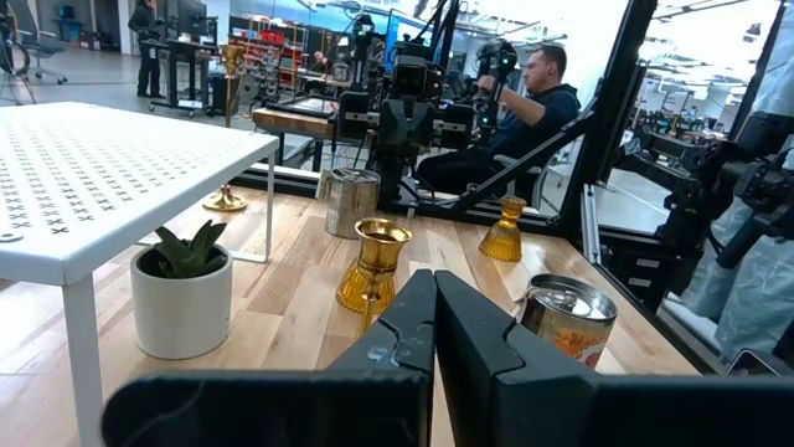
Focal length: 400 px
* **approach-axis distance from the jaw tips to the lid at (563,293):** 22 centimeters.
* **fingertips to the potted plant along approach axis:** 20 centimeters.
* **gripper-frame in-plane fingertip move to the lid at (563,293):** 13 centimeters to the right, then 12 centimeters down.
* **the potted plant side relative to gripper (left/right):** Left.
